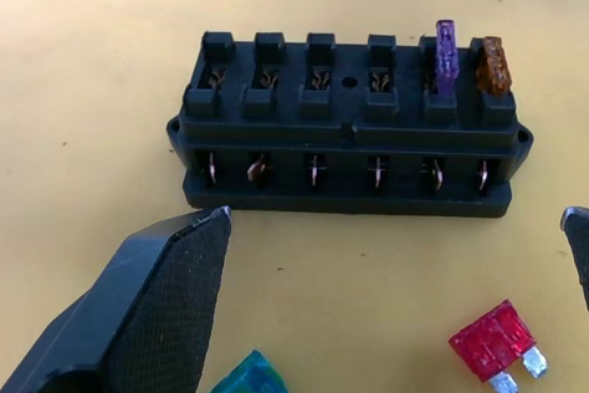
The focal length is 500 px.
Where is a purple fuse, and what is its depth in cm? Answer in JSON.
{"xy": [446, 52], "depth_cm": 13.5}
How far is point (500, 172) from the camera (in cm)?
14.1
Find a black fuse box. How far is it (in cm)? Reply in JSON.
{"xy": [344, 129], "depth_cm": 13.7}
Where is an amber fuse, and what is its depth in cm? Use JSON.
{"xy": [493, 67], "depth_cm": 13.5}
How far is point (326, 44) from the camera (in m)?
0.146
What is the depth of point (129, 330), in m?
0.061
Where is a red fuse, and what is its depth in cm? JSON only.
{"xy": [496, 343], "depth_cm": 12.1}
